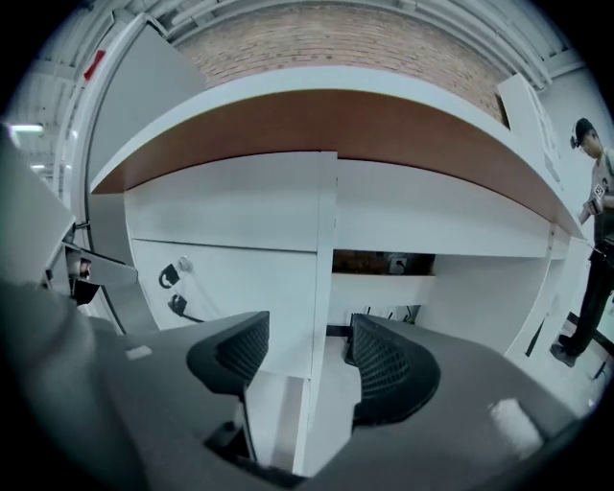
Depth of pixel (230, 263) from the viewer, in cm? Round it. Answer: about 13 centimeters
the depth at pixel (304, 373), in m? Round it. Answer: about 0.16 meters
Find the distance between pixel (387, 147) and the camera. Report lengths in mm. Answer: about 77 millimeters
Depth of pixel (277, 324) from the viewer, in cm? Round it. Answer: about 14 centimeters
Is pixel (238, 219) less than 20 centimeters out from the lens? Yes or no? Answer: yes
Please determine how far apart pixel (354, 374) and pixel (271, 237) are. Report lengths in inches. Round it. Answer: about 29 inches
